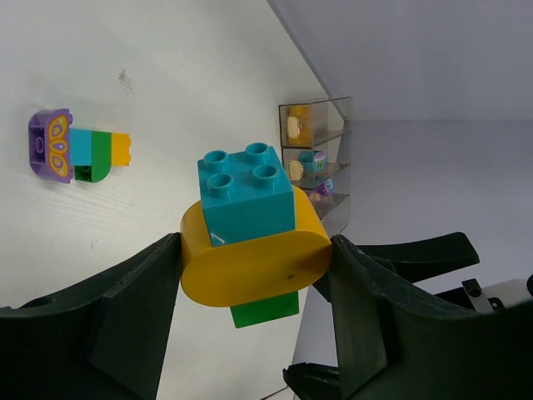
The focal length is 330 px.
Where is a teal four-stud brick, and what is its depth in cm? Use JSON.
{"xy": [246, 195], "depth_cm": 10.6}
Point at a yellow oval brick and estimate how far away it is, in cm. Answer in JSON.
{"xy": [236, 274], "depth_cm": 12.7}
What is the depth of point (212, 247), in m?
0.116
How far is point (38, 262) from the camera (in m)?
0.291
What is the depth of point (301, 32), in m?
0.638
